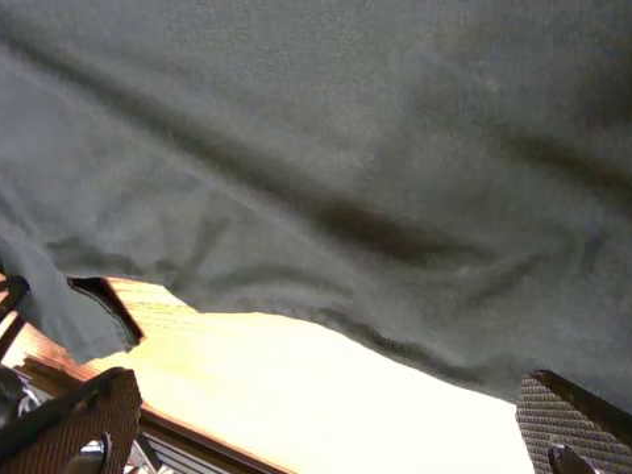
[INFO] depth at the point at (186, 374): 35 cm
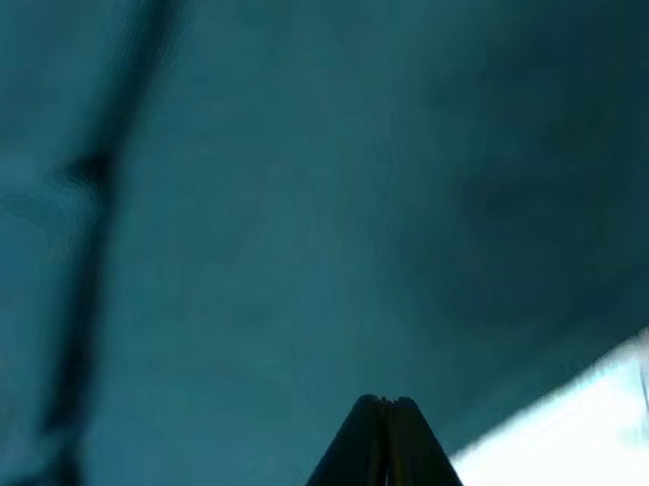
[INFO] depth at the point at (268, 357): 21 cm
